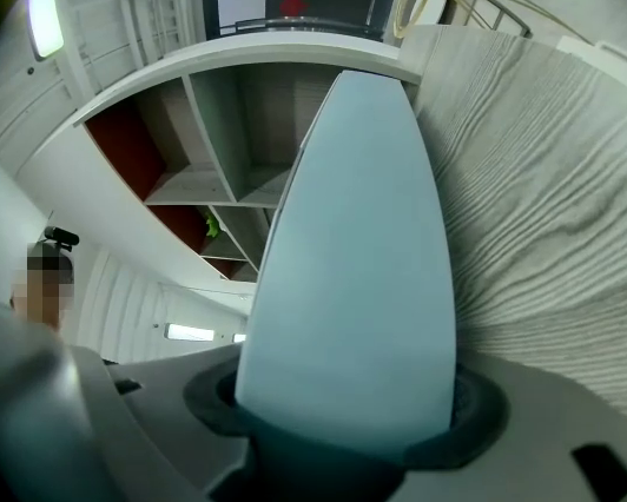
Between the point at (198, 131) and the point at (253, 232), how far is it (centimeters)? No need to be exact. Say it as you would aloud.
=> Thirty-seven centimetres
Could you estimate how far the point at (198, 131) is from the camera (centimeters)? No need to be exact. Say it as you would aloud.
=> Thirty-four centimetres
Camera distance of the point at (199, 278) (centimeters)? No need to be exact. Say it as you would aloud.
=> One hundred sixty centimetres
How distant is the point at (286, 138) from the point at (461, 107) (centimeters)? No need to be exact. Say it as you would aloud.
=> Thirty-four centimetres
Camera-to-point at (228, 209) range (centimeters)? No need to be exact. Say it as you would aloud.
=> Forty-four centimetres
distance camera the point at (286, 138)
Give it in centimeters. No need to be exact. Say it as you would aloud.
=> Thirty-five centimetres
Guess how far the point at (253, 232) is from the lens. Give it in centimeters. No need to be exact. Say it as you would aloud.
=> Sixty-four centimetres
